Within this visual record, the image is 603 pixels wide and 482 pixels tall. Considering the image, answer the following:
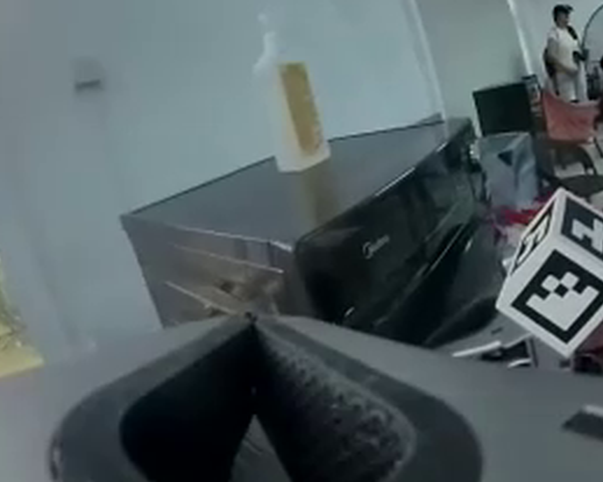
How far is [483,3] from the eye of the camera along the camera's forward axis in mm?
3376

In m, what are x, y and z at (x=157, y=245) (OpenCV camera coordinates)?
(-0.234, 0.015, 0.554)

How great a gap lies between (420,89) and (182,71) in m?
1.987

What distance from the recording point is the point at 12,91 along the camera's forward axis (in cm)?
70.9

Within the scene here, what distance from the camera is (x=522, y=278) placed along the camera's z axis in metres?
0.244

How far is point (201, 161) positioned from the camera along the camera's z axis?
1185 mm

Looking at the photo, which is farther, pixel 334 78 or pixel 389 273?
pixel 334 78

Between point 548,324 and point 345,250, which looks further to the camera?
point 345,250

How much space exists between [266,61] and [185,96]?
64.0 centimetres

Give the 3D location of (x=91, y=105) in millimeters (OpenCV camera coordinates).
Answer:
(-631, -382, 882)

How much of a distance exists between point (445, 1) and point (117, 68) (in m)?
3.234

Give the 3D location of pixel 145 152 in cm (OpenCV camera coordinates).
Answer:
(-50.1, -26.9, 103.1)

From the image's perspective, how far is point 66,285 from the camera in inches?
35.35

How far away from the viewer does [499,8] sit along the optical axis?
3.652m

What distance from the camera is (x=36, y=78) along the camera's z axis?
74.8 cm

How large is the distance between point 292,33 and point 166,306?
4.555 ft

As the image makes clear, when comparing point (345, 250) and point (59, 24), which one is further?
point (59, 24)

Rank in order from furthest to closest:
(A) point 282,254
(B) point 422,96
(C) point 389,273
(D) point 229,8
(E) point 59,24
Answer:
1. (B) point 422,96
2. (D) point 229,8
3. (E) point 59,24
4. (C) point 389,273
5. (A) point 282,254

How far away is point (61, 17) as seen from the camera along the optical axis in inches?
29.78

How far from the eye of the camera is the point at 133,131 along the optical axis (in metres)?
0.990

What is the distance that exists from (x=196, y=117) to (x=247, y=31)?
0.484 metres

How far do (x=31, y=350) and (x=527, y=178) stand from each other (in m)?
1.679

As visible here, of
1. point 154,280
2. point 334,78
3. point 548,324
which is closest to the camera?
point 548,324
